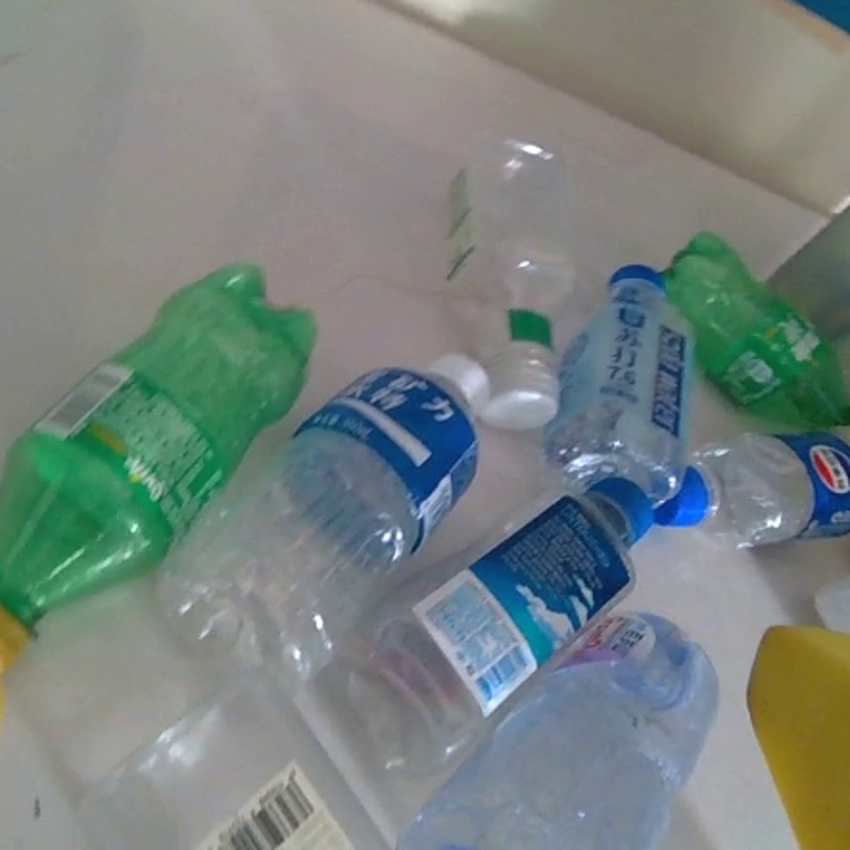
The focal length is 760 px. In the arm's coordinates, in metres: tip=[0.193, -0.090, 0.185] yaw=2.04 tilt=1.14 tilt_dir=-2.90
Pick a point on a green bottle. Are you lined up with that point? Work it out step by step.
Green bottle: at (139, 448)
Where the gripper would land if lowered vertically: (152, 811)
Error right in the picture ≈ -0.021 m
Error up in the picture ≈ 0.095 m
Picture right, in the arm's axes = (cos(yaw), sin(yaw)) = (cos(2.04), sin(2.04)) = (-0.452, 0.892)
Picture up, in the arm's axes = (-sin(yaw), cos(yaw)) = (-0.892, -0.452)
Move = error right × picture right + error up × picture up = -0.021 × (-0.452, 0.892) + 0.095 × (-0.892, -0.452) = (-0.075, -0.062) m
Target = tip + move = (0.193, -0.090) + (-0.075, -0.062) = (0.118, -0.152) m
Distance to move = √((-0.075)² + (-0.062)²) = 0.097 m
Lined up (within 0.02 m)? 0.097 ≥ 0.02, so no
